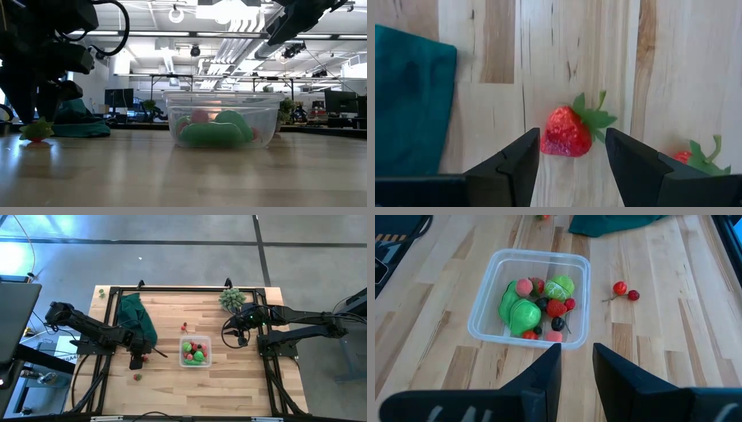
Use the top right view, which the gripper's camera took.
Query: Say whether the arm needs to shift left or right to align with the cloth at pixel (410, 97). Use a full sentence.
Result: The cloth at pixel (410, 97) is positioned to the gripper's left.
Query: how much left or right till im lined up with the red toy strawberry at pixel (568, 131)
Use a full sentence.
Result: The left/right gap between the gripper fingers and the red toy strawberry at pixel (568, 131) measures 5 millimeters left.
Query: In the end effector frame, what up/down move lines me up with the red toy strawberry at pixel (568, 131)? Use a full sentence.
Result: The end-effector-frame vertical offset from the gripper line to the red toy strawberry at pixel (568, 131) comes out to 2 millimeters up.
